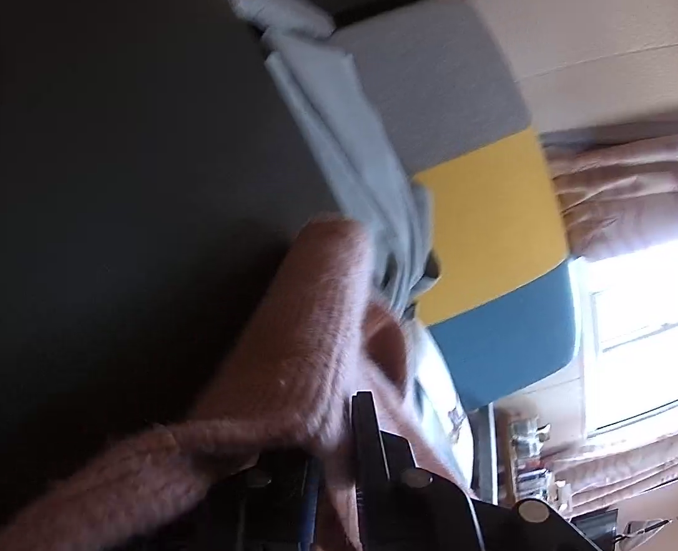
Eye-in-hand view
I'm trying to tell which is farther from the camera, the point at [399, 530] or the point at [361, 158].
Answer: point at [361, 158]
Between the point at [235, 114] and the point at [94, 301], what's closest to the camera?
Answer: point at [94, 301]
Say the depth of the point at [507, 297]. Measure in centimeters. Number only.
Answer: 93.6
